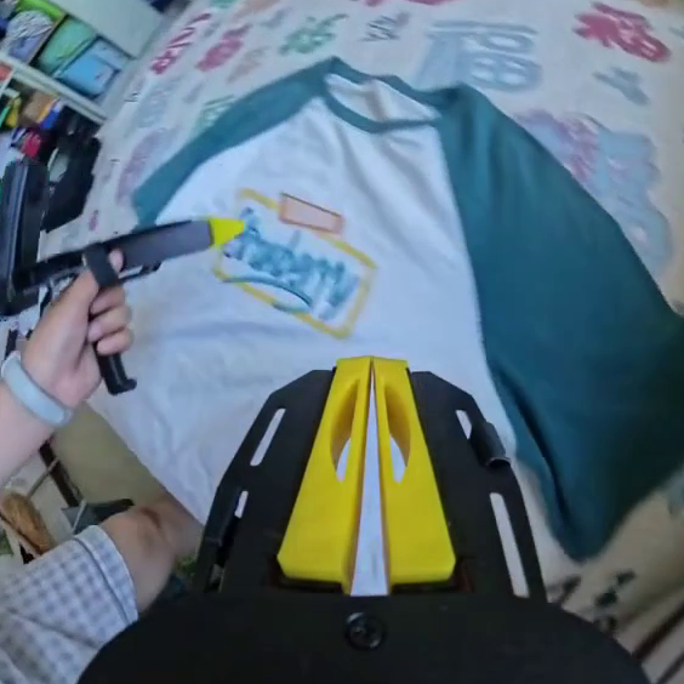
Q1. Between the spot at pixel (542, 364) and the spot at pixel (169, 114), what's the distance?
A. 370 centimetres B. 758 centimetres C. 88 centimetres D. 181 centimetres
A1. C

Q2. Between the spot at pixel (576, 159) and the spot at pixel (604, 97), what's the distance?
A. 36 centimetres B. 12 centimetres C. 21 centimetres
A2. B

Q3. Between the spot at pixel (665, 476) and the spot at pixel (569, 306), what's the distance?
A. 12 centimetres B. 19 centimetres
A3. B

Q4. How far does the camera sit from the spot at pixel (169, 114)?
A. 65 centimetres B. 40 centimetres
A4. A

Q5. Less than 10 centimetres between the lens and the spot at pixel (604, 97)?
A. No B. Yes
A5. A

Q6. Distance from camera: which is greater, the spot at pixel (639, 331) or the spot at pixel (576, 159)?
A. the spot at pixel (576, 159) B. the spot at pixel (639, 331)
A6. A

